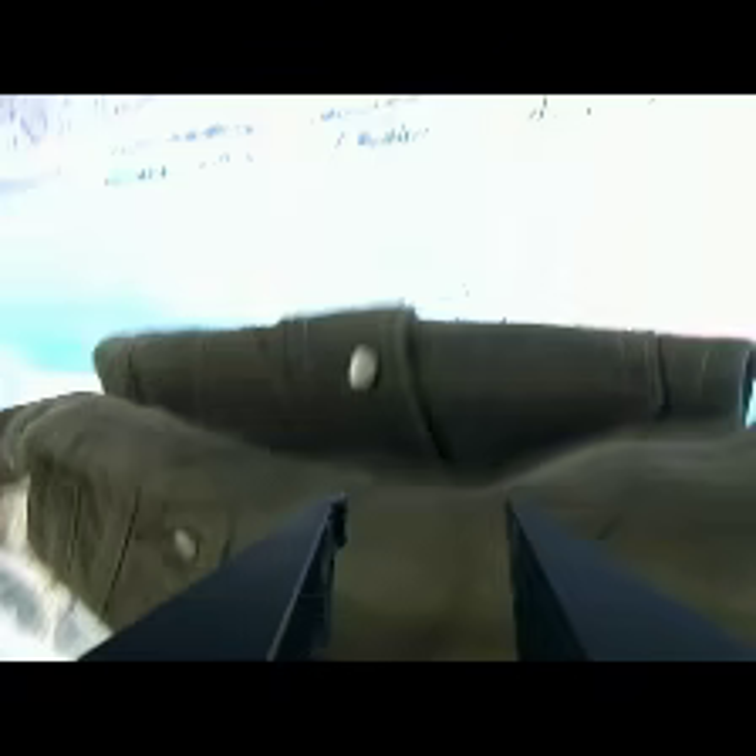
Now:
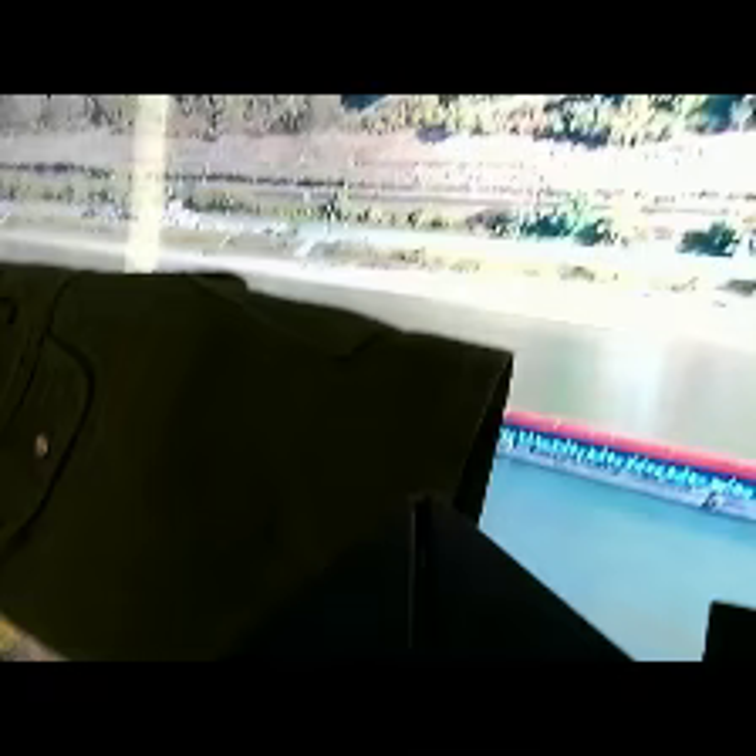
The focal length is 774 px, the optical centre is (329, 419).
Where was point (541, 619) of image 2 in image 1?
on the gripper
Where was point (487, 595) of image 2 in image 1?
on the gripper
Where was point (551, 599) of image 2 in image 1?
on the gripper
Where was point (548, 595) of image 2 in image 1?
on the gripper
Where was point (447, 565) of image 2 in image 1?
on the gripper
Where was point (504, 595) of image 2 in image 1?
on the gripper
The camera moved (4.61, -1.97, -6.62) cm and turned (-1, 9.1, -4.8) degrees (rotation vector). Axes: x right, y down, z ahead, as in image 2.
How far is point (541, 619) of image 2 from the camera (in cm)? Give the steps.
Same point in image 1: it moves with the camera, so can't triangulate
Estimated depth ≈ 11.0 cm
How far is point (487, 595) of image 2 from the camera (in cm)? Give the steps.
Same point in image 1: it moves with the camera, so can't triangulate
Estimated depth ≈ 11.6 cm
